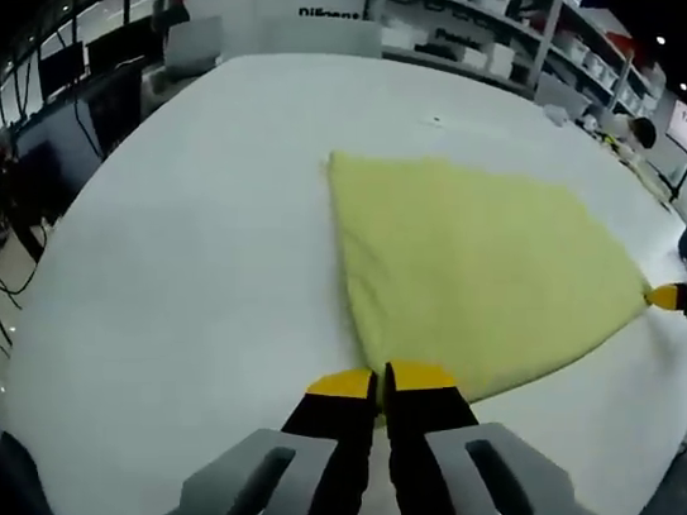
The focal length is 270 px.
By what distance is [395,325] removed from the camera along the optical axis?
140mm

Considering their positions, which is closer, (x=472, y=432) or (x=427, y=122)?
(x=472, y=432)

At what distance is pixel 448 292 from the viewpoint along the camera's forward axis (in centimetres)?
15.6

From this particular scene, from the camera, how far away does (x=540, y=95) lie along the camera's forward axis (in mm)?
1497

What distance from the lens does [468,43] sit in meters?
1.82

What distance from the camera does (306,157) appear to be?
25.2 centimetres

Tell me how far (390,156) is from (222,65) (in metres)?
0.69

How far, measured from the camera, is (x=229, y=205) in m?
0.20

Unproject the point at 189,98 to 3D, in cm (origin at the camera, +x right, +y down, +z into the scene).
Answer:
(-30.0, -29.1, 37.7)

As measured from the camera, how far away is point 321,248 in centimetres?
18.0

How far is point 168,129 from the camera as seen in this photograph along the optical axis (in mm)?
289

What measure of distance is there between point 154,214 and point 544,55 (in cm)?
279.5

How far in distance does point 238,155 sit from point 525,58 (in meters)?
3.33

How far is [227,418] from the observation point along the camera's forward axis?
107 mm

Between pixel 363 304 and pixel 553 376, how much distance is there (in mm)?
140

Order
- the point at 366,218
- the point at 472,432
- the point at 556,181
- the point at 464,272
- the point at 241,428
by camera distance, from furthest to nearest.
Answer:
the point at 556,181
the point at 366,218
the point at 464,272
the point at 241,428
the point at 472,432

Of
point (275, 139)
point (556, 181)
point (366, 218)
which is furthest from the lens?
point (556, 181)

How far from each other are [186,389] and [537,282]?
0.24 metres

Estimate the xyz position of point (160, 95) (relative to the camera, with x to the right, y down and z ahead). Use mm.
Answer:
(-1304, -1075, 1269)

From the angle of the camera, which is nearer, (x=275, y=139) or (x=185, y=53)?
(x=275, y=139)

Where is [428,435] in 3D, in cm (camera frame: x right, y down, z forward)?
(2.2, 4.9, 5.9)

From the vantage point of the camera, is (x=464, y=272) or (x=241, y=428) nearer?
(x=241, y=428)

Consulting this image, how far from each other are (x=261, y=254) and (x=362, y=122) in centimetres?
24.4
